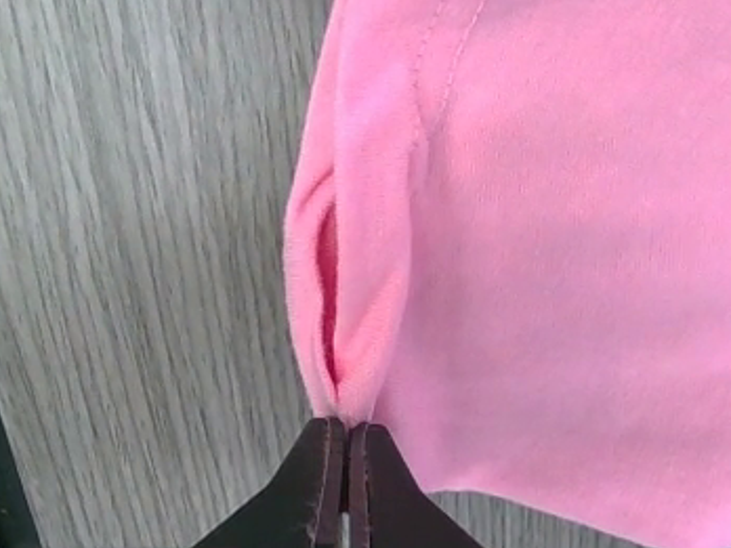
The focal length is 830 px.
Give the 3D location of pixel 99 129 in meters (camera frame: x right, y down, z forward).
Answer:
(-0.045, -0.024, 0.142)

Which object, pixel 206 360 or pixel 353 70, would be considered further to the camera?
pixel 206 360

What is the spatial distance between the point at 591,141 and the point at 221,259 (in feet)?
0.223

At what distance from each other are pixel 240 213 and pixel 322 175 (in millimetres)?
17

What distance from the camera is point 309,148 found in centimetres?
14.1

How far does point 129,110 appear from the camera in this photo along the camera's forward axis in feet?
0.461

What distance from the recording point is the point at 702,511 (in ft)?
0.541

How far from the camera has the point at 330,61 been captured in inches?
5.39

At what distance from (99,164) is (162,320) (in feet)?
0.102

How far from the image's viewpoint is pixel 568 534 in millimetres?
175

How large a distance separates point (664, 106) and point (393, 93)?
4.5cm

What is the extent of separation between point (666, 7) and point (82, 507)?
0.486 feet

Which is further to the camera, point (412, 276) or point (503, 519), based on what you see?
point (503, 519)

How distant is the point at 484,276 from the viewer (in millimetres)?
148

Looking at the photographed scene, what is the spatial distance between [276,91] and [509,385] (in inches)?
2.70

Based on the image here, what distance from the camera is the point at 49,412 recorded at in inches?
6.47

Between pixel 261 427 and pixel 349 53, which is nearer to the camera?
pixel 349 53

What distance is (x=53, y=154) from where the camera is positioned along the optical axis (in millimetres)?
144

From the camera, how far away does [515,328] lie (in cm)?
15.1

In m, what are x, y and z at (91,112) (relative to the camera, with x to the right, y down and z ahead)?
(-0.046, -0.027, 0.141)

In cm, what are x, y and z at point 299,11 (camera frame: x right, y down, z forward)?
(-1.1, -4.2, 13.5)
